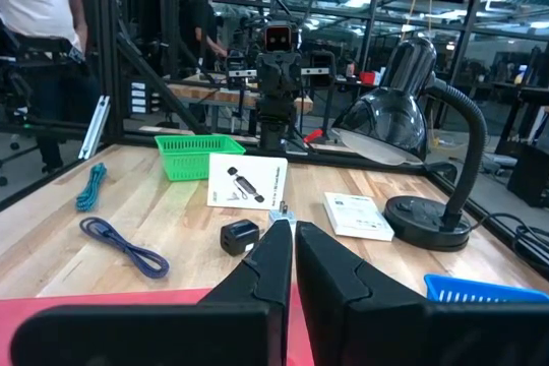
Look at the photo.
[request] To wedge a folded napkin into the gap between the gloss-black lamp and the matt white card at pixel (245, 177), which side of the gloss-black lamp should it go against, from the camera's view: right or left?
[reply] left
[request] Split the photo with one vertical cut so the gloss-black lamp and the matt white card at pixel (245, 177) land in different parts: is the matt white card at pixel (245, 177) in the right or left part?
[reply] left
